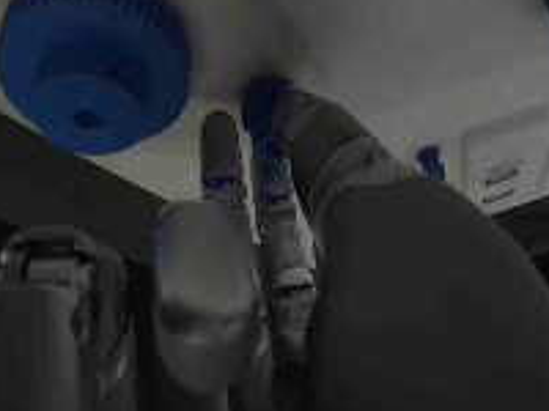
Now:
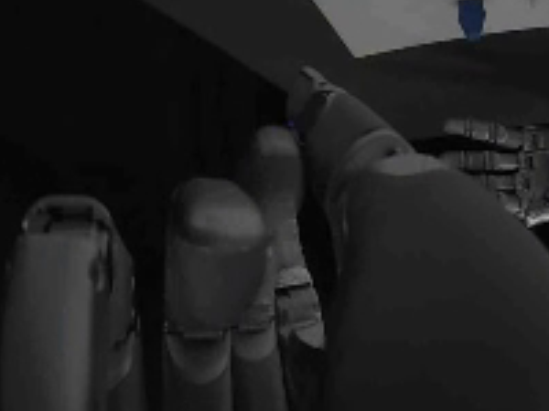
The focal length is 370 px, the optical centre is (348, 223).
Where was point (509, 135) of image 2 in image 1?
hidden
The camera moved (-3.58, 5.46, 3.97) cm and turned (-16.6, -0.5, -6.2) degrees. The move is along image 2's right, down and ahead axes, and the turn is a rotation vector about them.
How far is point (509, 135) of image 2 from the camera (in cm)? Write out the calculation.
Match in image 1: hidden, so can't triangulate
Estimated depth ~ 40.2 cm
